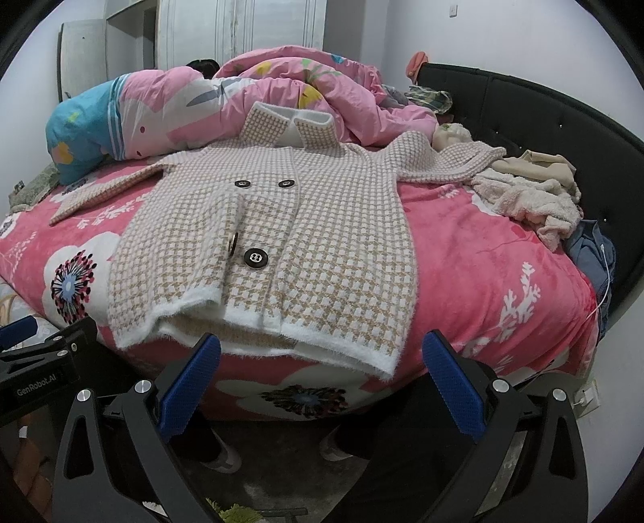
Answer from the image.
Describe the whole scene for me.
A beige and white checked cardigan with dark buttons is spread out on a bed with pink floral bedding and a black headboard. A bunched-up pink and blue cover lies behind it, and more clothes or fabrics are piled near the headboard. Black gripper jaws with blue pads reach in from the bottom of the view, and pale cabinet doors stand in the background.
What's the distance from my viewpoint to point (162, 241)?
27.2 cm
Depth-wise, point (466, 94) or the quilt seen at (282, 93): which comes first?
the quilt seen at (282, 93)
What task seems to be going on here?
Someone seems to be using grippers to handle or fold a cardigan laid out on a bed.
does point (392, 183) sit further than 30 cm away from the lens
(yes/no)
yes
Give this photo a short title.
Checked Cardigan on a Pink Bed
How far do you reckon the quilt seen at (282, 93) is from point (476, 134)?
88.7 cm
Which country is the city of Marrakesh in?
Marrakesh is in Morocco.
